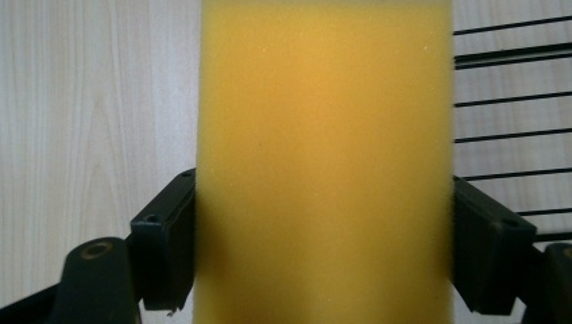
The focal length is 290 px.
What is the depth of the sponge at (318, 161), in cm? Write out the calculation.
Physical size ~ 6.7 cm
Endpoints: (197, 161), (451, 161)
Size in the image = 451 - 197 = 254 px
Distance from the camera = focal length * physical size / size in the image = 290 * 6.7 / 254 = 7.6 cm
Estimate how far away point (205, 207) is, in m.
0.076
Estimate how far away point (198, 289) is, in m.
0.078
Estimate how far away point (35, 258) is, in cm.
17.9
